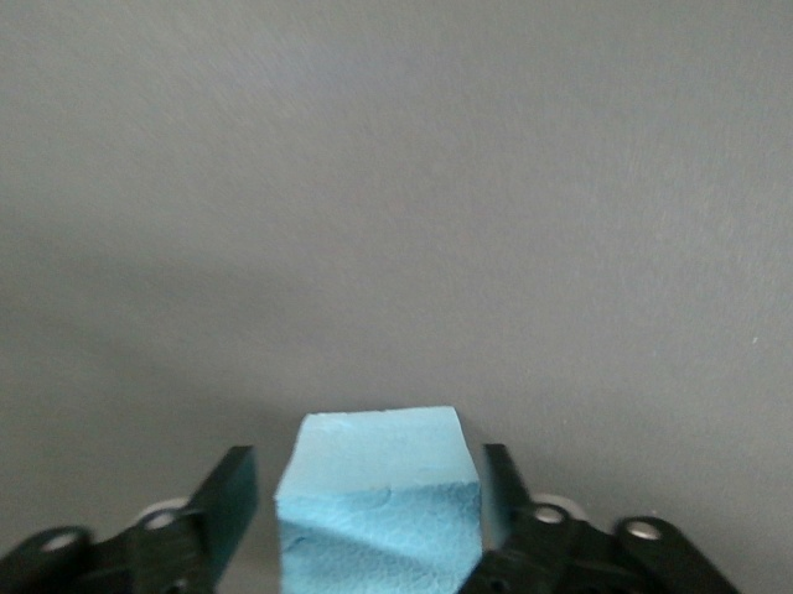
**Question:** Do you know how far the fingertips are from the blue block? I need it in centimetres. Round it. Tell me briefly.
**Answer:** Measured at the fingertips, my distance to the blue block is 3 centimeters.

